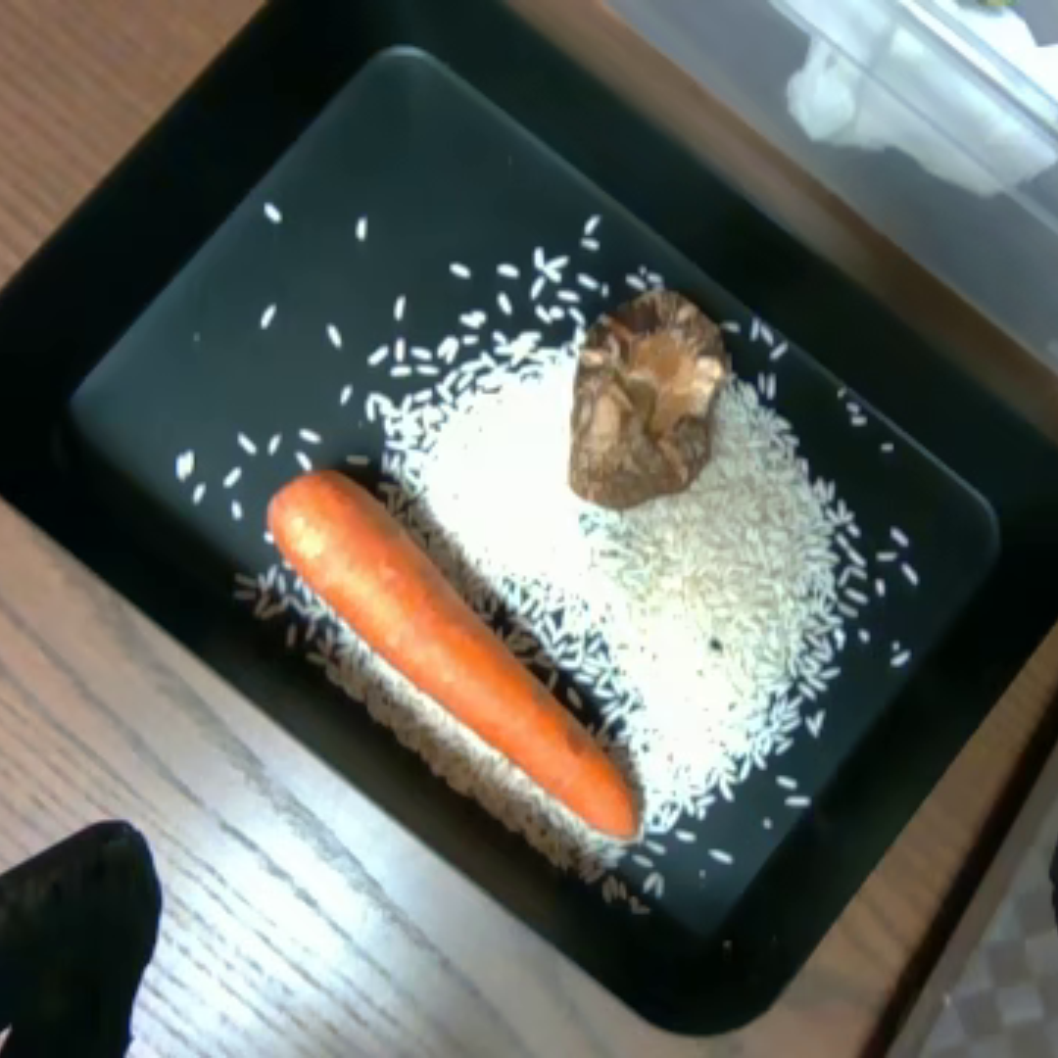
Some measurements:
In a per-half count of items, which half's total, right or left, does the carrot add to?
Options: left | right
left
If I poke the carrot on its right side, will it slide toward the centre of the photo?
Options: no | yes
no
